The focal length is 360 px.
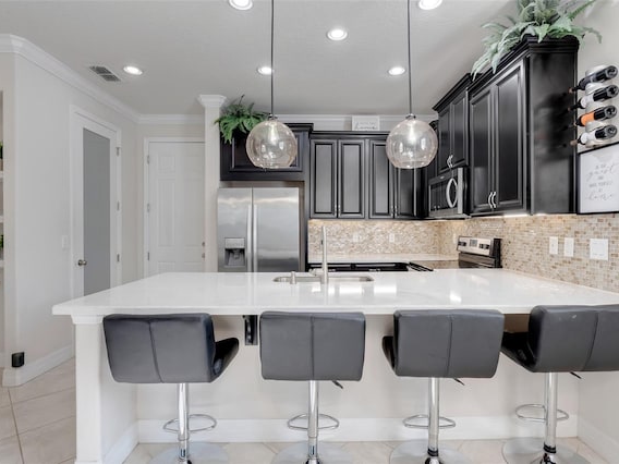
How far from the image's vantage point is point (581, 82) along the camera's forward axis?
1931 millimetres

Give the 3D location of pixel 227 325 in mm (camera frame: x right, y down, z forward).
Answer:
(-458, 522, 2038)

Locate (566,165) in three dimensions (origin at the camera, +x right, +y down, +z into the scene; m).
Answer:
(1.52, -0.40, 2.08)

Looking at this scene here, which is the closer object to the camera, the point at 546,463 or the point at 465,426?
the point at 546,463

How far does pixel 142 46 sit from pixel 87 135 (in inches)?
58.8

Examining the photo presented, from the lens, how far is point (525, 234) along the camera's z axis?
265 cm

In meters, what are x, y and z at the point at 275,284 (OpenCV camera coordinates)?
(-0.20, 0.32, 2.16)

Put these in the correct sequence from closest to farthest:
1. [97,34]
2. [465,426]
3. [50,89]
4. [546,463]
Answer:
[546,463] → [465,426] → [97,34] → [50,89]

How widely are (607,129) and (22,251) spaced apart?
13.3 ft

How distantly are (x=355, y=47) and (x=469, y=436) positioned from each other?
2.79 m

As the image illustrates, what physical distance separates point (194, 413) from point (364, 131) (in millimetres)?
3358

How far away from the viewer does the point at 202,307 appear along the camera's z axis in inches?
63.9

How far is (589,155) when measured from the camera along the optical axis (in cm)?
197

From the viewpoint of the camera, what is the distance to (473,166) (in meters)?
2.82

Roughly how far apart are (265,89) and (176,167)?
5.61ft

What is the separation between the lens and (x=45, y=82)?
3.22m

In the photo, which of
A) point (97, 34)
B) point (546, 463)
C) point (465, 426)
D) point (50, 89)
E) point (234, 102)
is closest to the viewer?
point (546, 463)

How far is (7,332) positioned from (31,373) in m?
0.39

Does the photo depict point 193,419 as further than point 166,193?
No

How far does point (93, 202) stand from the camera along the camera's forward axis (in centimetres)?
405

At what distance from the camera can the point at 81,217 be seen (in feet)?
12.1

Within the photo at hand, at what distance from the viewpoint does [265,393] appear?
209cm
